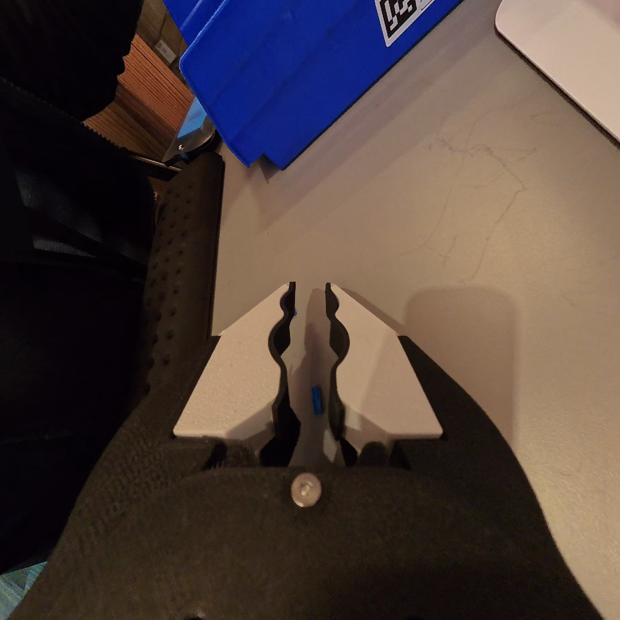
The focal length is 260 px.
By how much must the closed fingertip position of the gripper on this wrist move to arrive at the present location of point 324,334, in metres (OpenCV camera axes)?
(0.009, 0.030, 0.016)

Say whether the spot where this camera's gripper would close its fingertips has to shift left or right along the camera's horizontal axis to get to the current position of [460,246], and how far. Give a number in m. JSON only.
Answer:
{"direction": "right", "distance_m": 0.080}

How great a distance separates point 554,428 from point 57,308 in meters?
0.323

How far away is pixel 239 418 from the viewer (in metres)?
0.066

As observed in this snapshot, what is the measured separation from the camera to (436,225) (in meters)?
0.149

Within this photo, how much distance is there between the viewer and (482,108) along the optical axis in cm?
15.4

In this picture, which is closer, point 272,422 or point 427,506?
point 427,506

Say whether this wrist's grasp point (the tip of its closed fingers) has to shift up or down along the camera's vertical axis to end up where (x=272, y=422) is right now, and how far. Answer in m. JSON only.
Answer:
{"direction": "down", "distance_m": 0.045}

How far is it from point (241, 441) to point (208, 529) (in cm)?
2.0

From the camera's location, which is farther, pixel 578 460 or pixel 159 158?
pixel 159 158

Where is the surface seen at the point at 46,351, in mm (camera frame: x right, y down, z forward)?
(-201, 32, 199)

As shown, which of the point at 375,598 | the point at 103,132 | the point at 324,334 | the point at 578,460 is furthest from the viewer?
the point at 103,132

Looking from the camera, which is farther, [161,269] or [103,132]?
[103,132]

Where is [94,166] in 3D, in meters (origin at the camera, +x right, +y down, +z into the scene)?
(-0.221, -0.147, 0.266)

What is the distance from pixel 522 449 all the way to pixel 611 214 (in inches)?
4.15

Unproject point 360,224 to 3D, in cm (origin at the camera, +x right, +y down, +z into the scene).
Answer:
(3.5, -5.9, 17.8)

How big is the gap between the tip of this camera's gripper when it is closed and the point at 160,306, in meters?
0.173

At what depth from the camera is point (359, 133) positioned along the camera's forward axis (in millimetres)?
203

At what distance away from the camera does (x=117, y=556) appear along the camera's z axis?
0.135ft

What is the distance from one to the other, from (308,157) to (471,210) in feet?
0.484

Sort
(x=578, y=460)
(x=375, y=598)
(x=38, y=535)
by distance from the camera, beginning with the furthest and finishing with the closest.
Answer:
(x=38, y=535)
(x=578, y=460)
(x=375, y=598)

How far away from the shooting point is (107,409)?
23.3cm

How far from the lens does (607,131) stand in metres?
0.119

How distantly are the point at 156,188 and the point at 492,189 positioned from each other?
68.8 cm

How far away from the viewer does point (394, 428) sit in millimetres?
64

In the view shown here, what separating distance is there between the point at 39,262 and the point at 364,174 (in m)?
0.263

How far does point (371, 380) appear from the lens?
0.077 meters
